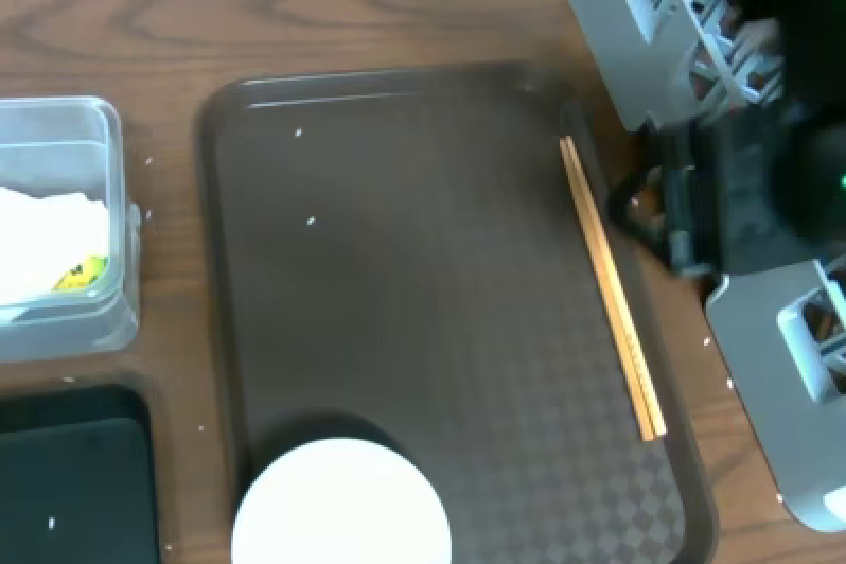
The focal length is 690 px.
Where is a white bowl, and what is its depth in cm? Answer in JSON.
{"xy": [344, 495], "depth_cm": 41.5}
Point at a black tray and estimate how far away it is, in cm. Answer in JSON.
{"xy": [414, 336], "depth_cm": 47.3}
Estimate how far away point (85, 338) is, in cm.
42.0
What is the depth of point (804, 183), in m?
0.268
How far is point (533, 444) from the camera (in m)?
0.455
